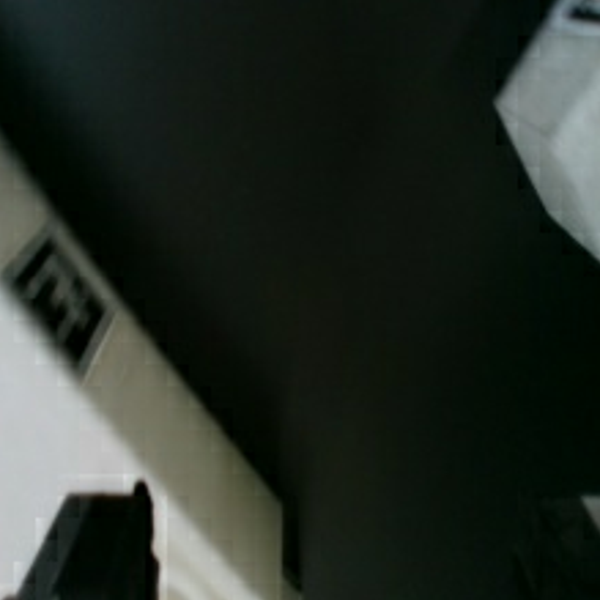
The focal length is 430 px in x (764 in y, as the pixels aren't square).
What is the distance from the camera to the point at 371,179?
0.503ft

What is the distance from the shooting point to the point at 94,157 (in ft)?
0.483

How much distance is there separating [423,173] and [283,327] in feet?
0.198

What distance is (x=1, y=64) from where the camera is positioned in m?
0.139

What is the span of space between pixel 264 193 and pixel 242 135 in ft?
0.044

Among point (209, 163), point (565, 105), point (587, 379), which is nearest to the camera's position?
point (565, 105)

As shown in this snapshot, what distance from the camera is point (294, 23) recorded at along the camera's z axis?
0.460 ft

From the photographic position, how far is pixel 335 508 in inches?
7.36

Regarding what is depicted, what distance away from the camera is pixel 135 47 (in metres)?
0.140

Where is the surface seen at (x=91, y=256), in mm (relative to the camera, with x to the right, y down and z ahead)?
(-74, -9, 155)

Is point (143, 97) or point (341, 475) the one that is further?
point (341, 475)

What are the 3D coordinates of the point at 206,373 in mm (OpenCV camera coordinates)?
(-36, 16, 168)

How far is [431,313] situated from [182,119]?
0.329ft

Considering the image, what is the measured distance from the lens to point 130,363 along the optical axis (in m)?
0.157

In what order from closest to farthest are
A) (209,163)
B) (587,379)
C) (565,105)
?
(565,105) → (209,163) → (587,379)

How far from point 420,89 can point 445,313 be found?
5.0 centimetres

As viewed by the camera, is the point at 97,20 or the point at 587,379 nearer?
the point at 97,20

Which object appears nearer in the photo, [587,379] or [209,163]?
[209,163]

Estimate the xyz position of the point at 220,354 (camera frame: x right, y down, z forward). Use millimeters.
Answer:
(-31, 12, 167)

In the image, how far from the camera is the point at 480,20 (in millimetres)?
143

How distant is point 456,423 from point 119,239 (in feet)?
0.452

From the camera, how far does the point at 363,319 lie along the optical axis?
6.54 inches
